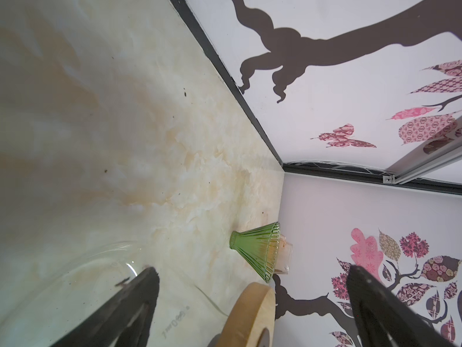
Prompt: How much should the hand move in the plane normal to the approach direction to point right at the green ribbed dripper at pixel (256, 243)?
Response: right by 0.9 cm and down by 16.5 cm

